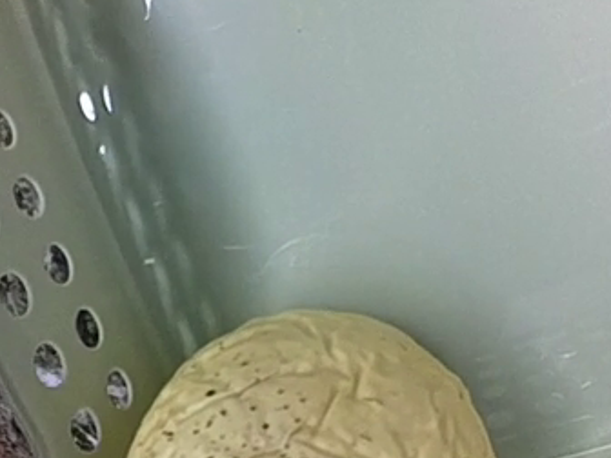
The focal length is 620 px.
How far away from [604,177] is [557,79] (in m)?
0.022

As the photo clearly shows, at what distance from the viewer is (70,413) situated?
0.101 m

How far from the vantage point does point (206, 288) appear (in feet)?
0.441

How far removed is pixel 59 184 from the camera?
0.377ft

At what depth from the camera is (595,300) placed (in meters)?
0.124

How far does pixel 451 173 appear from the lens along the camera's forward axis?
0.400 feet

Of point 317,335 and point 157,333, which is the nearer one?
point 317,335

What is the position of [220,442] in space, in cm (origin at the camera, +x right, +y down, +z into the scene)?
(-1.1, 2.9, 8.0)

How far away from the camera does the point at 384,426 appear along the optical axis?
0.267 feet

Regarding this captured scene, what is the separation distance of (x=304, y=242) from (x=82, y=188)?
0.154 ft

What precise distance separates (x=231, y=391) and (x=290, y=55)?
67mm

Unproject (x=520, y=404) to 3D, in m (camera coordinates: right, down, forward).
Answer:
(0.049, 0.039, 0.132)

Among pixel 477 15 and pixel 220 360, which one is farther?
pixel 477 15

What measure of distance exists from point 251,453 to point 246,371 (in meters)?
0.014

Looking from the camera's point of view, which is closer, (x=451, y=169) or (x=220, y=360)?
(x=220, y=360)

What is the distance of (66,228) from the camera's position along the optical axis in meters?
0.113

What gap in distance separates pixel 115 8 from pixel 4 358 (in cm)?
7.5

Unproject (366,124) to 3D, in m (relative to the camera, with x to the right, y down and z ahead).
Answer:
(0.012, -0.021, 0.122)

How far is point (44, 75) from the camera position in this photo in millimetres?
119

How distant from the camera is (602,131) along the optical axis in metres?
0.115

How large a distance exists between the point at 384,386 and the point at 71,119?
0.083m
